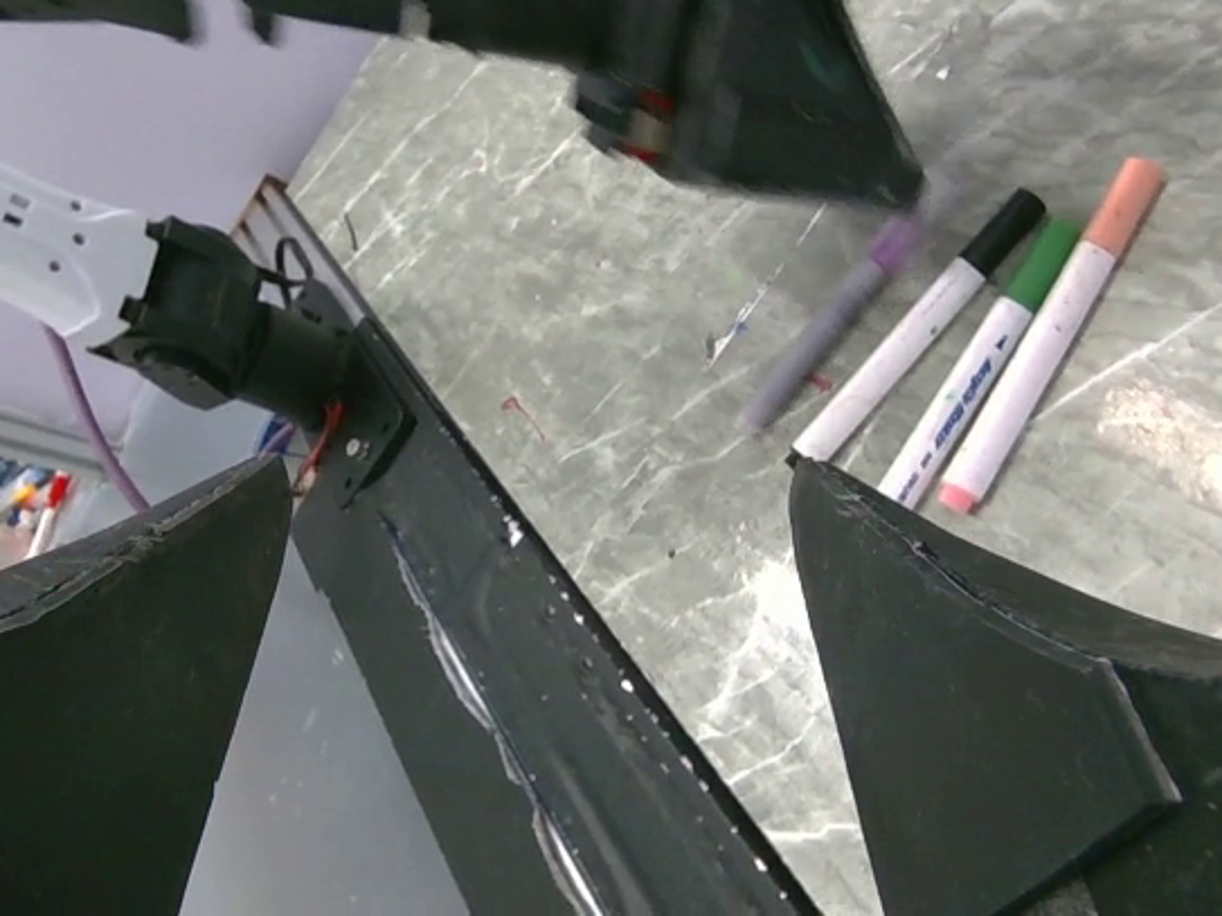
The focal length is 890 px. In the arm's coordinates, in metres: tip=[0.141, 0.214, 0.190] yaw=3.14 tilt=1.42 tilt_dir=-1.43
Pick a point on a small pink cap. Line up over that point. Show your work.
Small pink cap: at (957, 498)
Spot straight below the gripper: (968, 639)
Offset right in the image ≈ 0.008 m
Offset up in the image ≈ 0.041 m
Image right, in the arm's axes = (cos(yaw), sin(yaw)) = (cos(3.14), sin(3.14)) = (-1.000, 0.002)
Image up, in the arm's axes = (-sin(yaw), cos(yaw)) = (-0.002, -1.000)
Move = offset right × image right + offset up × image up = 0.008 × (-1.000, 0.002) + 0.041 × (-0.002, -1.000) = (-0.008, -0.041) m
Target = tip + move = (0.141, 0.214) + (-0.008, -0.041) = (0.133, 0.173) m
Length of the move = √((-0.008)² + (-0.041)²) = 0.042 m
Lined up before the move (within 0.02 m)? 0.042 ≥ 0.02, so no
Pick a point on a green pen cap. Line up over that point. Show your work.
Green pen cap: at (1052, 250)
Spot straight below the gripper: (968, 639)
Offset right in the image ≈ 0.053 m
Offset up in the image ≈ 0.114 m
Image right, in the arm's axes = (cos(yaw), sin(yaw)) = (cos(3.14), sin(3.14)) = (-1.000, 0.002)
Image up, in the arm's axes = (-sin(yaw), cos(yaw)) = (-0.002, -1.000)
Move = offset right × image right + offset up × image up = 0.053 × (-1.000, 0.002) + 0.114 × (-0.002, -1.000) = (-0.053, -0.114) m
Target = tip + move = (0.141, 0.214) + (-0.053, -0.114) = (0.088, 0.100) m
Length of the move = √((-0.053)² + (-0.114)²) = 0.126 m
Lined up before the move (within 0.02 m)? 0.126 ≥ 0.02, so no
